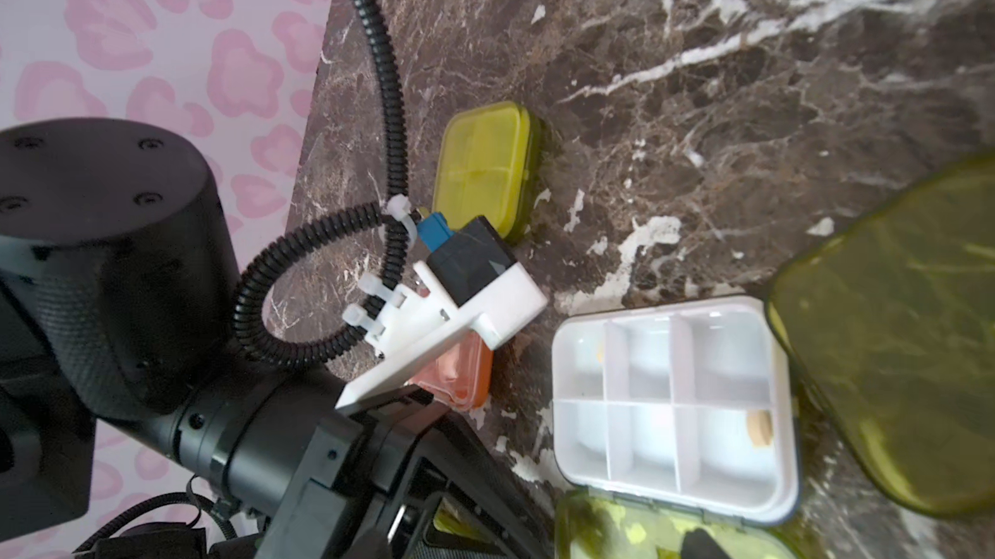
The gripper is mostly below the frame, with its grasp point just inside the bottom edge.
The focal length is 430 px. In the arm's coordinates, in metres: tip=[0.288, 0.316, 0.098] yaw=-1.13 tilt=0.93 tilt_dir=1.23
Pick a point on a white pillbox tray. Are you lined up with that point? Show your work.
White pillbox tray: pixel (663, 375)
Spot straight below the gripper: (675, 490)
Gap right in the picture ≈ -0.004 m
Gap up in the picture ≈ 0.036 m
Picture right, in the arm's axes = (cos(yaw), sin(yaw)) = (cos(-1.13), sin(-1.13)) = (0.427, -0.904)
Picture up, in the arm's axes = (-sin(yaw), cos(yaw)) = (0.904, 0.427)
Move = gap right * picture right + gap up * picture up = -0.004 * (0.427, -0.904) + 0.036 * (0.904, 0.427) = (0.031, 0.019) m
New position = tip + move = (0.288, 0.316) + (0.031, 0.019) = (0.319, 0.335) m
Length of the move = sqrt(0.031^2 + 0.019^2) = 0.036 m
Lined up (within 0.02 m)? 0.036 >= 0.02, so no
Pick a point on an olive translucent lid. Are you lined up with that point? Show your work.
Olive translucent lid: pixel (958, 319)
Spot straight below the gripper: (675, 490)
Gap right in the picture ≈ 0.074 m
Gap up in the picture ≈ 0.050 m
Picture right, in the arm's axes = (cos(yaw), sin(yaw)) = (cos(-1.13), sin(-1.13)) = (0.427, -0.904)
Picture up, in the arm's axes = (-sin(yaw), cos(yaw)) = (0.904, 0.427)
Move = gap right * picture right + gap up * picture up = 0.074 * (0.427, -0.904) + 0.050 * (0.904, 0.427) = (0.077, -0.046) m
New position = tip + move = (0.288, 0.316) + (0.077, -0.046) = (0.365, 0.270) m
Length of the move = sqrt(0.077^2 + (-0.046)^2) = 0.090 m
Lined up (within 0.02 m)? 0.090 >= 0.02, so no
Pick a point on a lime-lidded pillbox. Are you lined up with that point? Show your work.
Lime-lidded pillbox: pixel (490, 141)
Spot straight below the gripper: (675, 490)
Gap right in the picture ≈ -0.096 m
Gap up in the picture ≈ 0.151 m
Picture right, in the arm's axes = (cos(yaw), sin(yaw)) = (cos(-1.13), sin(-1.13)) = (0.427, -0.904)
Picture up, in the arm's axes = (-sin(yaw), cos(yaw)) = (0.904, 0.427)
Move = gap right * picture right + gap up * picture up = -0.096 * (0.427, -0.904) + 0.151 * (0.904, 0.427) = (0.096, 0.151) m
New position = tip + move = (0.288, 0.316) + (0.096, 0.151) = (0.384, 0.467) m
Length of the move = sqrt(0.096^2 + 0.151^2) = 0.179 m
Lined up (within 0.02 m)? 0.179 >= 0.02, so no
